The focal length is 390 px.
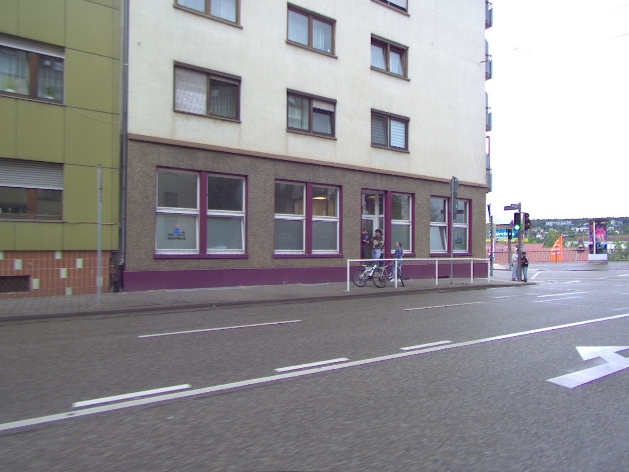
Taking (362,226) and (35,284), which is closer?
(35,284)

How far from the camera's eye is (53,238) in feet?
32.8

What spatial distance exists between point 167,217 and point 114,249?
1819 mm

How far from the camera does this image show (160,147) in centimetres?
1160

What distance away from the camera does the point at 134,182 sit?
11.2 meters

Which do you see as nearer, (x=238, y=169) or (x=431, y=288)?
(x=238, y=169)

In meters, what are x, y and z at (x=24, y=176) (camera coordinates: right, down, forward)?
(-7.60, -1.51, 9.82)

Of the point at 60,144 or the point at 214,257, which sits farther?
the point at 214,257

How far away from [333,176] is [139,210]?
7.25 m

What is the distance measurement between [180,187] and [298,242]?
603cm

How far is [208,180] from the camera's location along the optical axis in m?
14.8

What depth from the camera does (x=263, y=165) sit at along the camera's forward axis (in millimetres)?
13448

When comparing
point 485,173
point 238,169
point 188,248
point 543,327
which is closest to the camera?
point 543,327

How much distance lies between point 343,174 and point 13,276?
36.5 ft

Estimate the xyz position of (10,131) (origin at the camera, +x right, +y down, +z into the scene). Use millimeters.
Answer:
(-7722, -2556, 9502)

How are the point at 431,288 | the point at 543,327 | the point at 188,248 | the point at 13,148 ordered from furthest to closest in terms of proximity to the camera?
the point at 431,288 > the point at 188,248 > the point at 13,148 > the point at 543,327

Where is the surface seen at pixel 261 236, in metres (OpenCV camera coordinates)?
(-1.87, 0.04, 13.43)

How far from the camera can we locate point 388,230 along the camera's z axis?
54.8 feet

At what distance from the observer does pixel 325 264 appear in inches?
587

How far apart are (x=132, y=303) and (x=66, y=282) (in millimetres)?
2702

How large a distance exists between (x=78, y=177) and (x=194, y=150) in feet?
11.0

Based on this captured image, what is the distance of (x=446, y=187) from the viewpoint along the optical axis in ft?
61.8

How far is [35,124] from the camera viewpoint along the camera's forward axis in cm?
981
